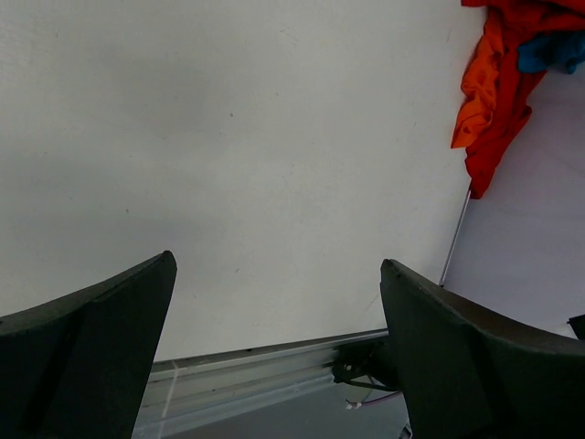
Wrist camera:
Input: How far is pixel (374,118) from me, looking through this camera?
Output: 51.8 cm
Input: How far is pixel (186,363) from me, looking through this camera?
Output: 41.9 cm
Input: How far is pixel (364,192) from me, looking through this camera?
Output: 54.7 cm
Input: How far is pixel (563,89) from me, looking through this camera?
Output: 73.4 cm
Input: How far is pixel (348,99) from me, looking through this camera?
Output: 47.6 cm
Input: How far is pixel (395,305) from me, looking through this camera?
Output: 12.9 cm
